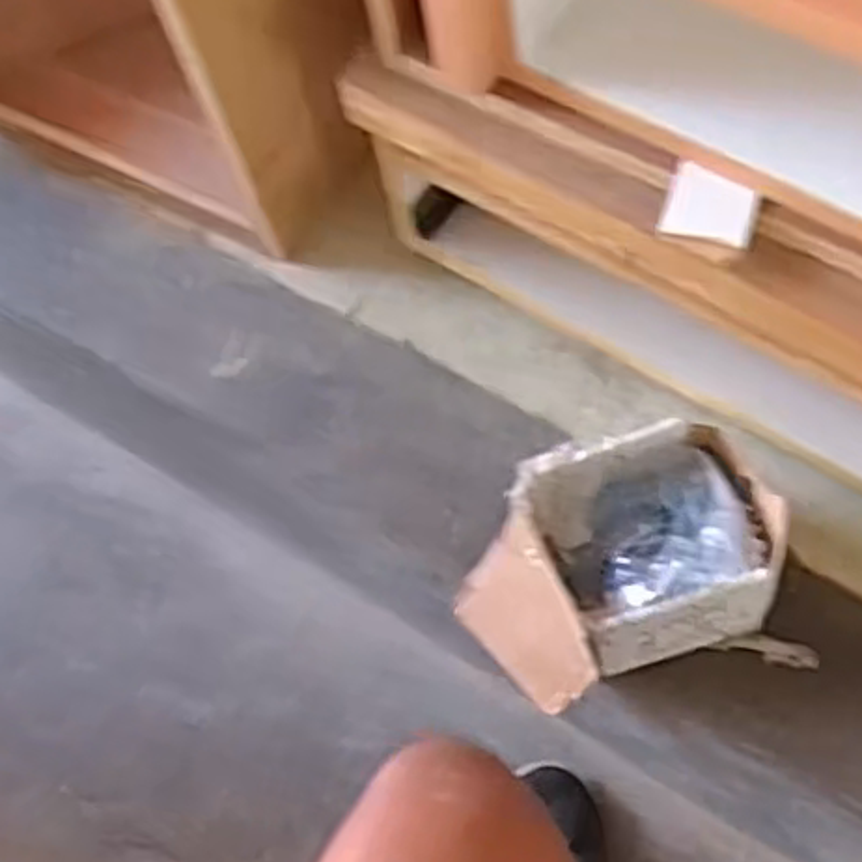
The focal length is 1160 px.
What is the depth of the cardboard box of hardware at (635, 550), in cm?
79.3
